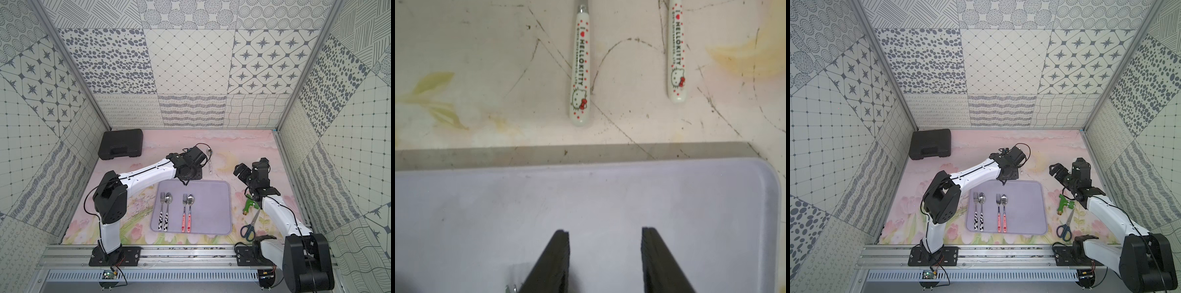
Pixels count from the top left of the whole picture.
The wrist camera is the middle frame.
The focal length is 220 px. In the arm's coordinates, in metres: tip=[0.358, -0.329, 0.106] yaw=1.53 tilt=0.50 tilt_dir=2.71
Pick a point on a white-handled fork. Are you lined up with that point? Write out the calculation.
White-handled fork: at (581, 58)
Going straight down, the gripper lands at: (584, 181)
Error right in the image ≈ -0.004 m
Error up in the image ≈ 0.091 m
Image right, in the arm's axes = (cos(yaw), sin(yaw)) = (cos(1.53), sin(1.53)) = (0.041, 0.999)
Image up, in the arm's axes = (-sin(yaw), cos(yaw)) = (-0.999, 0.041)
Move = error right × image right + error up × image up = -0.004 × (0.041, 0.999) + 0.091 × (-0.999, 0.041) = (-0.091, 0.000) m
Target = tip + move = (0.358, -0.329) + (-0.091, 0.000) = (0.267, -0.329) m
Distance to move = √((-0.091)² + 0.000²) = 0.091 m
Lined up (within 0.02 m)? 0.091 ≥ 0.02, so no
